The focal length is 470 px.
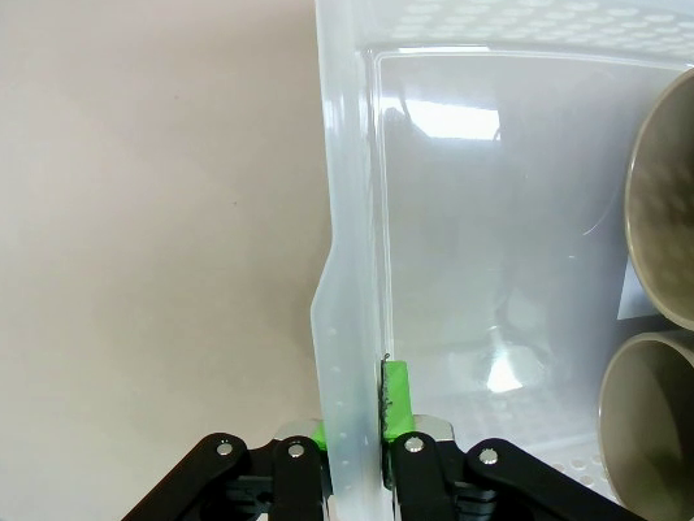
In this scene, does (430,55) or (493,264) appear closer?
(430,55)

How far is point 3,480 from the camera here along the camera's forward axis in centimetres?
31.2

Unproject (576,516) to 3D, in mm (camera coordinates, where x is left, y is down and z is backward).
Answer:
(-45, 51, -76)

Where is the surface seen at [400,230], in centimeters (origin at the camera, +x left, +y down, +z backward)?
(-2.2, -1.2, -19.4)

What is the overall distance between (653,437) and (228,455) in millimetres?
177

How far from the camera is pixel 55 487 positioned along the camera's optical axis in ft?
0.980

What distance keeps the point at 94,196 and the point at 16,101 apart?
72 mm

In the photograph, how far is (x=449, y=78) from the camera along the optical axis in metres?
0.170

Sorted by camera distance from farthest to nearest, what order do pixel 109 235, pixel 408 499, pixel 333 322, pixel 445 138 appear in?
pixel 109 235
pixel 445 138
pixel 333 322
pixel 408 499

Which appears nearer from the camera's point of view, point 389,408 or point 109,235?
point 389,408

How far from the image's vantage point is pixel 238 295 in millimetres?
218

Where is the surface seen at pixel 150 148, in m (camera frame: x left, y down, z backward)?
(0.089, -0.050, -0.196)

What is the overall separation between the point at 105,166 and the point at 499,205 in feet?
0.592

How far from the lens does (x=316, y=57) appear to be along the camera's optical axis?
177mm

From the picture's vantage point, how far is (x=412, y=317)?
0.203 metres

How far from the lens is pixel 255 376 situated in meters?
0.233

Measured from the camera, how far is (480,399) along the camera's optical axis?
220 millimetres

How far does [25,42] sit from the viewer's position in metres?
0.181

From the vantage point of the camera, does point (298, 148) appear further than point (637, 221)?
Yes

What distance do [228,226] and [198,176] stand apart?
26 mm

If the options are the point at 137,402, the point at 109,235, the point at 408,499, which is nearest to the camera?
the point at 408,499

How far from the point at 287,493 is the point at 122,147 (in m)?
0.174

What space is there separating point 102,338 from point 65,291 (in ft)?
0.109
